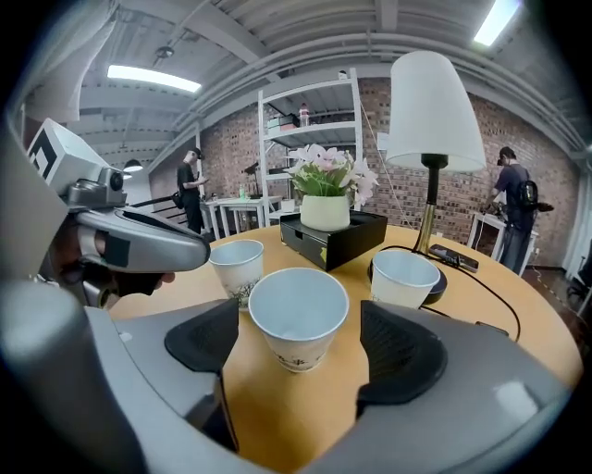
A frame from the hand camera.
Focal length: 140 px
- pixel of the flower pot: [326, 212]
